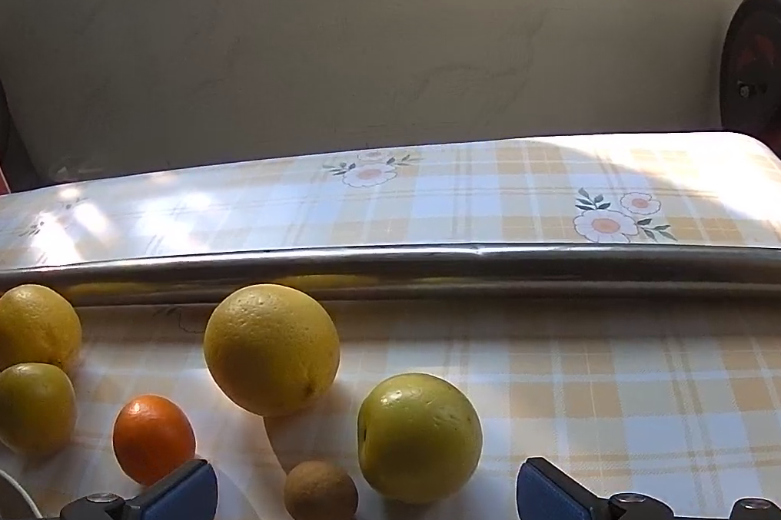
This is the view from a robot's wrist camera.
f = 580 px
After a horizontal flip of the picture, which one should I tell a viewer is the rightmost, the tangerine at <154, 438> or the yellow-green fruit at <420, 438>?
the tangerine
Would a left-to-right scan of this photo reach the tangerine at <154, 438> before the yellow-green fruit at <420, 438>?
yes
